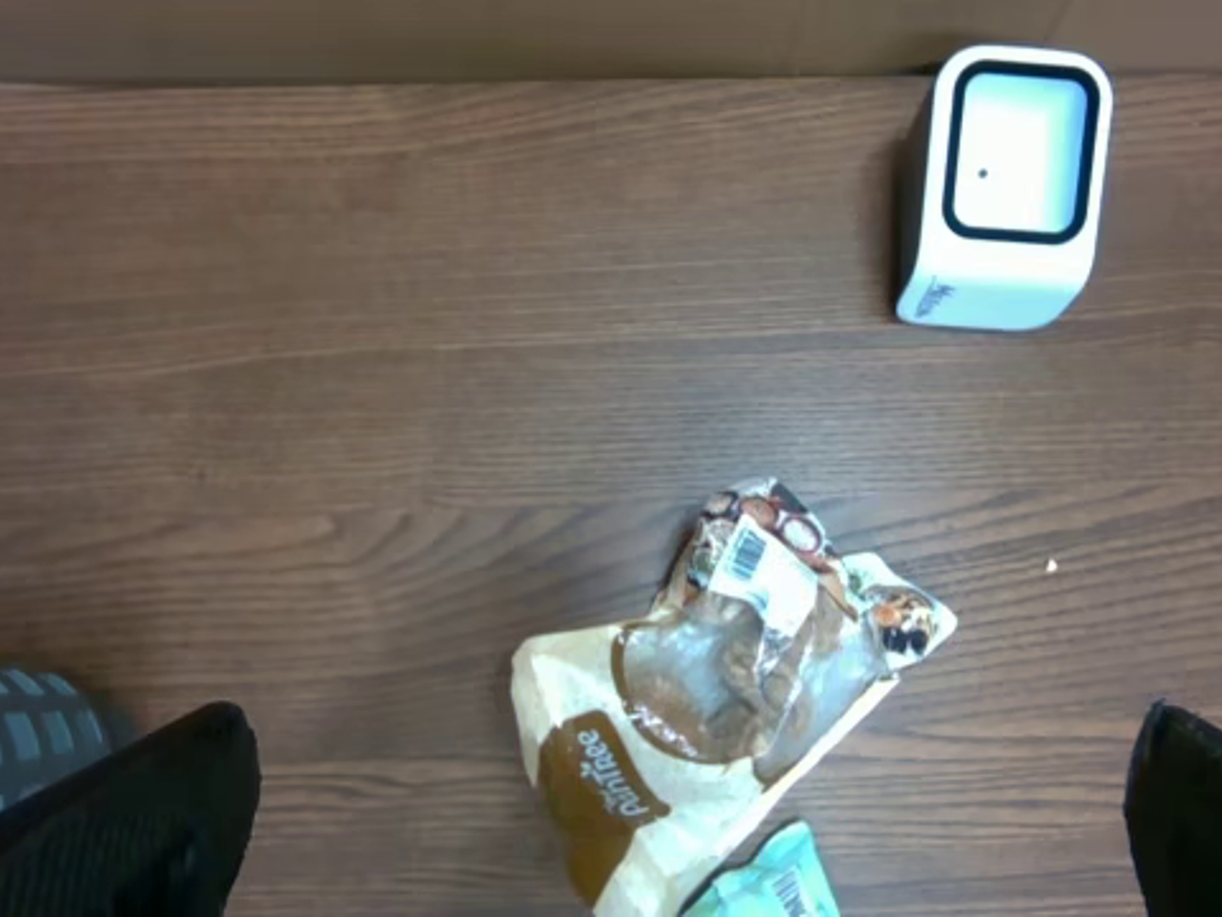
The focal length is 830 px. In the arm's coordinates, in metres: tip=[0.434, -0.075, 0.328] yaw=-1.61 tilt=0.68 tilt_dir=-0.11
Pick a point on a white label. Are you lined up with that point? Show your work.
White label: pixel (759, 574)
Spot straight below the gripper: (637, 678)
Offset right in the picture ≈ 0.055 m
Offset up in the picture ≈ 0.047 m
Picture right, in the arm's axes = (cos(yaw), sin(yaw)) = (cos(-1.61), sin(-1.61)) = (-0.039, -0.999)
Picture up, in the arm's axes = (-sin(yaw), cos(yaw)) = (0.999, -0.039)
Move = offset right × picture right + offset up × picture up = 0.055 × (-0.039, -0.999) + 0.047 × (0.999, -0.039) = (0.045, -0.057) m
Target = tip + move = (0.434, -0.075) + (0.045, -0.057) = (0.479, -0.132) m
Length of the move = √(0.045² + (-0.057)²) = 0.073 m
Lined up (within 0.02 m)? 0.073 ≥ 0.02, so no
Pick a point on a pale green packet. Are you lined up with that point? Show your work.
Pale green packet: pixel (787, 854)
Spot straight below the gripper: (637, 678)
Offset right in the picture ≈ 0.074 m
Offset up in the picture ≈ -0.081 m
Picture right, in the arm's axes = (cos(yaw), sin(yaw)) = (cos(-1.61), sin(-1.61)) = (-0.039, -0.999)
Picture up, in the arm's axes = (-sin(yaw), cos(yaw)) = (0.999, -0.039)
Move = offset right × picture right + offset up × picture up = 0.074 × (-0.039, -0.999) + (-0.081) × (0.999, -0.039) = (-0.084, -0.071) m
Target = tip + move = (0.434, -0.075) + (-0.084, -0.071) = (0.350, -0.146) m
Length of the move = √((-0.084)² + (-0.071)²) = 0.110 m
Lined up (within 0.02 m)? 0.110 ≥ 0.02, so no
